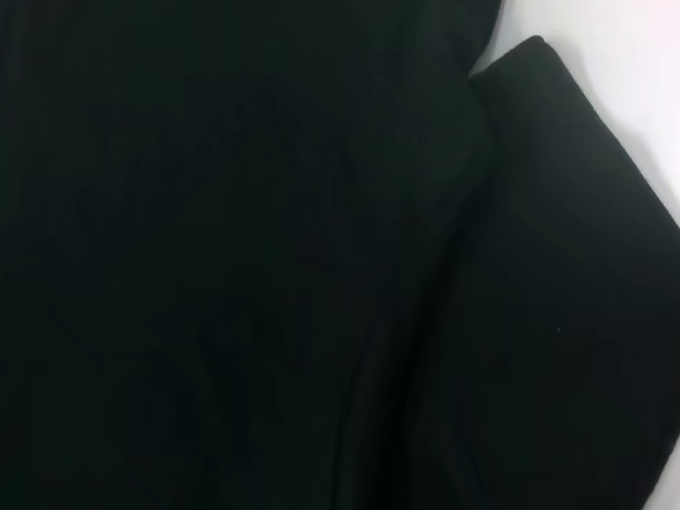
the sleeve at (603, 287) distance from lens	8.4 in
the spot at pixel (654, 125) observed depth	8.8 in
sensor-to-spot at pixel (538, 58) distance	9.8 in
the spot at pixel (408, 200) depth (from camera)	9.7 in
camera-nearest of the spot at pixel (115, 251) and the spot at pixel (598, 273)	the spot at pixel (598, 273)
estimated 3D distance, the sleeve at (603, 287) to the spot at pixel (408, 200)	2.6 in
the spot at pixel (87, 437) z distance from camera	10.7 in
